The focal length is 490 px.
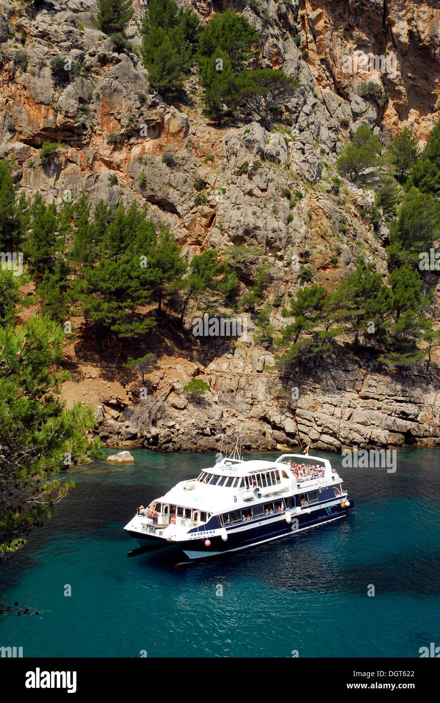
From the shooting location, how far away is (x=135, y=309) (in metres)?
62.6

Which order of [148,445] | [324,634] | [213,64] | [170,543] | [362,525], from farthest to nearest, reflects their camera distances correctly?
[213,64] → [148,445] → [362,525] → [170,543] → [324,634]

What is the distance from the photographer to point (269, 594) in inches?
950

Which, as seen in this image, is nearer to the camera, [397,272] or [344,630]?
[344,630]

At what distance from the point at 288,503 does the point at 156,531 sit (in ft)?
32.0

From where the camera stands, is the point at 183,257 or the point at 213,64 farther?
the point at 213,64

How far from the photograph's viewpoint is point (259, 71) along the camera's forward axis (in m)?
76.5

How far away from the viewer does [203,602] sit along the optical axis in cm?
2333

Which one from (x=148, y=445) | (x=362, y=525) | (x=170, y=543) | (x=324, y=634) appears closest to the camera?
(x=324, y=634)

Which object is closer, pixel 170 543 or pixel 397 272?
pixel 170 543

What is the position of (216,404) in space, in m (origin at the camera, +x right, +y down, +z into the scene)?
(-0.36, 5.78, 53.69)

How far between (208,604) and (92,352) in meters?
38.5

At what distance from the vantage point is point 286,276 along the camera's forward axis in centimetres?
6512

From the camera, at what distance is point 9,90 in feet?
220

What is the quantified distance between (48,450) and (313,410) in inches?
1516

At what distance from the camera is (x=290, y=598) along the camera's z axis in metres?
23.8

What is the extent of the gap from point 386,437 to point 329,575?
28220mm

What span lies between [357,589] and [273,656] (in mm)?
7106

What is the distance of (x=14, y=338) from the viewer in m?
18.3

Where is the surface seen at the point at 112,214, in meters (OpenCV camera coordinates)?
(-13.99, -17.87, 63.91)

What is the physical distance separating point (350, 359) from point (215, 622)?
150ft

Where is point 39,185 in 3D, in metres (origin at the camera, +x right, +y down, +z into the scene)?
(-24.33, -22.29, 66.06)

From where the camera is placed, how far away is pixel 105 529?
3025 cm
